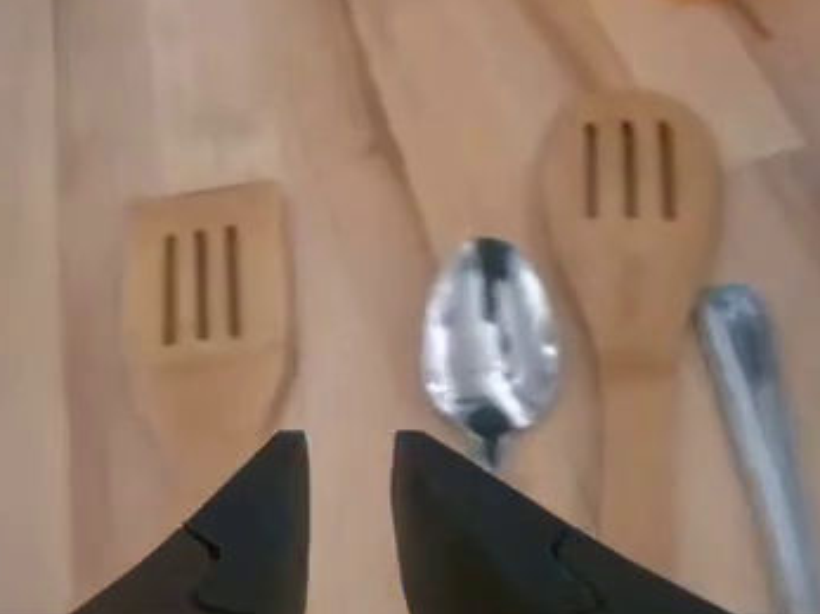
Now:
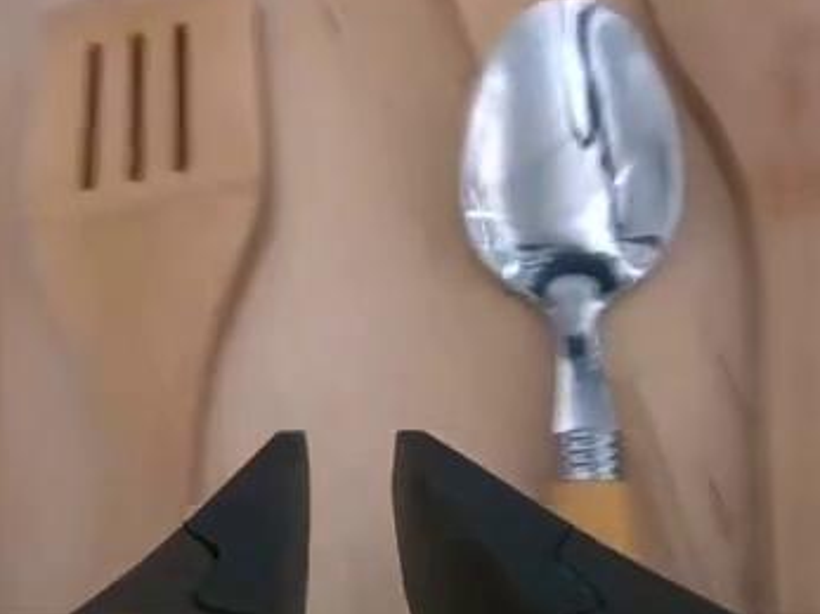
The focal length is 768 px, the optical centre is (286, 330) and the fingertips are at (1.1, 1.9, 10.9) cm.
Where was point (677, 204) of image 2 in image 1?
[556, 375]
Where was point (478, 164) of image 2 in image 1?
[432, 342]
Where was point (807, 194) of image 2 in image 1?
[635, 372]
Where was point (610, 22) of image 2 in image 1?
[517, 252]
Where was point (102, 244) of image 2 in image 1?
[182, 387]
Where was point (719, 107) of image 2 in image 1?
[585, 307]
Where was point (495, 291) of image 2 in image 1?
[440, 428]
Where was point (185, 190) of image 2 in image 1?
[237, 349]
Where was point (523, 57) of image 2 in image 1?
[463, 272]
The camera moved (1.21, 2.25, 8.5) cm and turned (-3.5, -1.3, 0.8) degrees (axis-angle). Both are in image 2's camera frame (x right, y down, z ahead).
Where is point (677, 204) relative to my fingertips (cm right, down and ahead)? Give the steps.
Match in image 1: (556, 375)
Lens distortion: small
Corrected for the turn = (556, 375) rotated by (3.5, 1.3, -0.8) degrees = (576, 324)
Shift in y = 324 - 204 = 120 px
Pixels from centre = 324 - 330 = -6 px
Depth = (focal length * move down - pixels from centre * move ahead) / shift = (768 * 2.25 - (-6) * 8.5) / 120 = (1728 - (-51)) / 120 = 1779 / 120 = 14.8 cm
Right of the camera = (x - centre x) * depth / focal length = (677 - 286) * 14.8 / 768 = 7.5 cm
Down from the camera = (y - centre y) * depth / focal length = (204 - 330) * 14.8 / 768 = -2.4 cm
Offset = (right, down, depth) - fingertips = (7.5, -2.4, 14.8) - (1.1, 1.9, 10.9) = (6.4, -4.3, 3.9) cm
Between the fingers? no
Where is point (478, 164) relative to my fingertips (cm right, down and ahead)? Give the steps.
Match in image 1: (432, 342)
Lens distortion: small
Corrected for the turn = (432, 342) rotated by (3.5, 1.3, -0.8) degrees = (450, 293)
Shift in y = 293 - 164 = 129 px
Pixels from centre = 293 - 330 = -37 px
Depth = (focal length * move down - pixels from centre * move ahead) / shift = (768 * 2.25 - (-37) * 8.5) / 129 = (1728 - (-314.5)) / 129 = 2042.5 / 129 = 15.8 cm
Right of the camera = (x - centre x) * depth / focal length = (478 - 286) * 15.8 / 768 = 4.0 cm
Down from the camera = (y - centre y) * depth / focal length = (164 - 330) * 15.8 / 768 = -3.4 cm
Offset = (right, down, depth) - fingertips = (4.0, -3.4, 15.8) - (1.1, 1.9, 10.9) = (2.9, -5.3, 4.9) cm
Between the fingers? no
